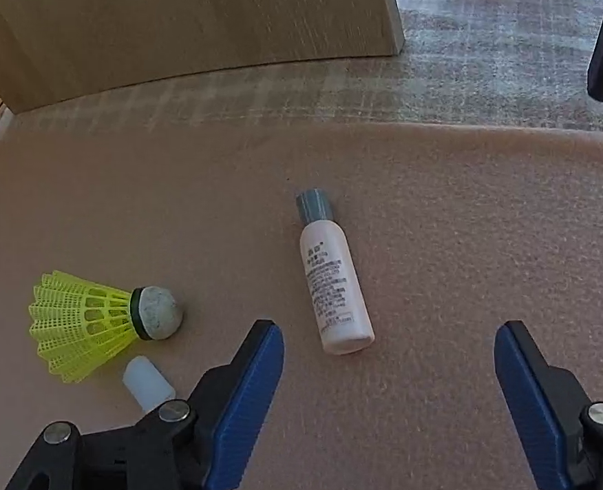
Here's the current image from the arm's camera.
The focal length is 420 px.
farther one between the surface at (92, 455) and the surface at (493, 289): The surface at (493, 289)
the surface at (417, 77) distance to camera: 214 mm
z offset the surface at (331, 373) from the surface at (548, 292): 28 mm
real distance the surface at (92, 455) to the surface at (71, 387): 203 mm
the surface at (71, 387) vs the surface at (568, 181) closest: The surface at (568, 181)
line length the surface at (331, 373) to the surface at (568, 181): 133 mm
